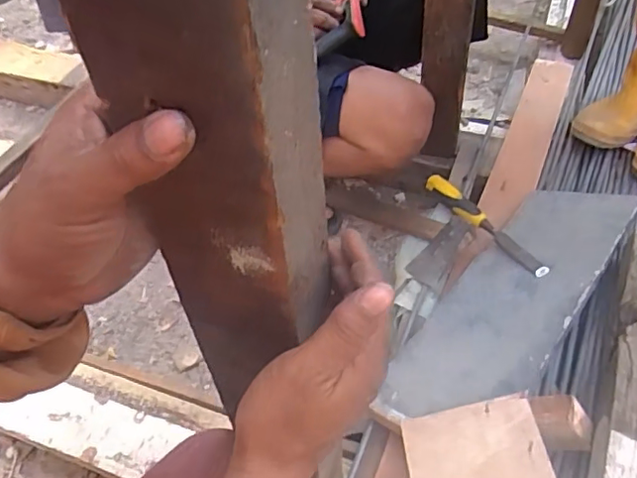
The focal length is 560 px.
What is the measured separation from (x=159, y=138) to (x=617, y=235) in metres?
0.714

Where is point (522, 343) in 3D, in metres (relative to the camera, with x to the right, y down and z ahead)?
(0.243, 0.124, 0.655)

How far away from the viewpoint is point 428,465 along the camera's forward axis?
56.4cm

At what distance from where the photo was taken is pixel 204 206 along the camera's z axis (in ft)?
0.835

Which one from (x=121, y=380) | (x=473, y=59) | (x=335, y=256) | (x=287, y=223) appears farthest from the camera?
(x=473, y=59)

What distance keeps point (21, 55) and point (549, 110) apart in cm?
115.8

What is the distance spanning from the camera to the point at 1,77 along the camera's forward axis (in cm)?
125.8

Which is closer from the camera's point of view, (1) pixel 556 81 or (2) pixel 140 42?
(2) pixel 140 42

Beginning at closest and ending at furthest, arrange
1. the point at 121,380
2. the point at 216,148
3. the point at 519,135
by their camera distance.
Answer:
the point at 216,148 < the point at 121,380 < the point at 519,135

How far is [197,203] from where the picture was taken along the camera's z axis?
0.839 feet

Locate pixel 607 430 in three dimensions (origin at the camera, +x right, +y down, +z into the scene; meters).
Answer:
(0.298, 0.197, 0.564)

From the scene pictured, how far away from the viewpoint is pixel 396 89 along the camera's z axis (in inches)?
30.54

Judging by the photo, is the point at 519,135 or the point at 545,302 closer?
the point at 545,302

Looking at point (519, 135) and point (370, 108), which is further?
point (519, 135)

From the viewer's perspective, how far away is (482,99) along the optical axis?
130.3 cm

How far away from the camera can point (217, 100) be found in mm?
206

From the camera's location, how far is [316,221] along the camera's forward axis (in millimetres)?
291

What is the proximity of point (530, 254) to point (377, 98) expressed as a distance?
0.303 metres

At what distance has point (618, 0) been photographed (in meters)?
1.277

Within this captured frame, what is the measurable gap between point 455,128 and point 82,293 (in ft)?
2.626

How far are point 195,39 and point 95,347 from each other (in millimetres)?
778

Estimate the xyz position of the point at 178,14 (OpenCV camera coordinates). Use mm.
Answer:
(-46, -74, 185)

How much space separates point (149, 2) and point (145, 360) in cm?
75.8
